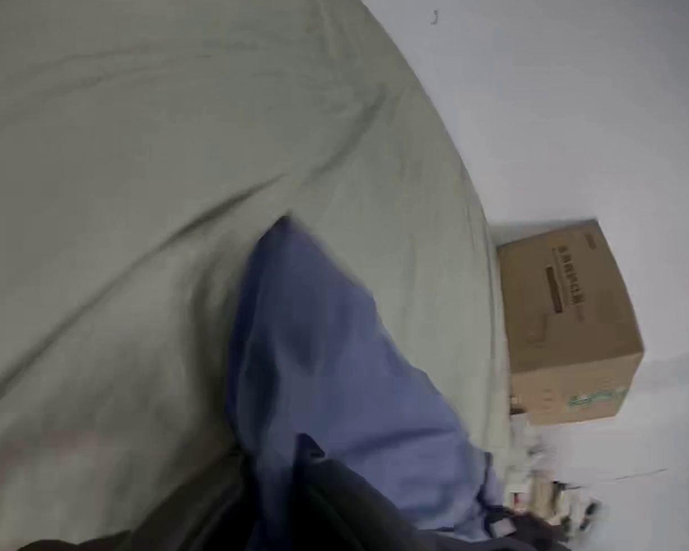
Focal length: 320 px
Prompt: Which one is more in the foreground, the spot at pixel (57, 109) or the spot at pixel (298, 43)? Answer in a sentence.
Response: Of the spot at pixel (57, 109) and the spot at pixel (298, 43), the camera is closer to the spot at pixel (57, 109).

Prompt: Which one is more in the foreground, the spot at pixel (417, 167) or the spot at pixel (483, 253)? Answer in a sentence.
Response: Of the spot at pixel (417, 167) and the spot at pixel (483, 253), the camera is closer to the spot at pixel (417, 167).

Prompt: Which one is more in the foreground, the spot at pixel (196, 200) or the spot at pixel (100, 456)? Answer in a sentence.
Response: Of the spot at pixel (196, 200) and the spot at pixel (100, 456), the camera is closer to the spot at pixel (100, 456).

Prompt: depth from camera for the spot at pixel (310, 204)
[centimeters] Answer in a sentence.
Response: From the lens, the spot at pixel (310, 204) is about 19 centimetres away.

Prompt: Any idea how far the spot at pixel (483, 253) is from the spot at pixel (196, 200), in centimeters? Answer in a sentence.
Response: The Euclidean distance from the spot at pixel (483, 253) to the spot at pixel (196, 200) measures 82 centimetres.

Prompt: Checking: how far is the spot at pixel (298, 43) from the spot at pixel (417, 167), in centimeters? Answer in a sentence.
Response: A string stretched from the spot at pixel (298, 43) to the spot at pixel (417, 167) would measure 25 centimetres.

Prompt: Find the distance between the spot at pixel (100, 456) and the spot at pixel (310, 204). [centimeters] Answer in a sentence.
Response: Going straight from the spot at pixel (100, 456) to the spot at pixel (310, 204) covers 17 centimetres.

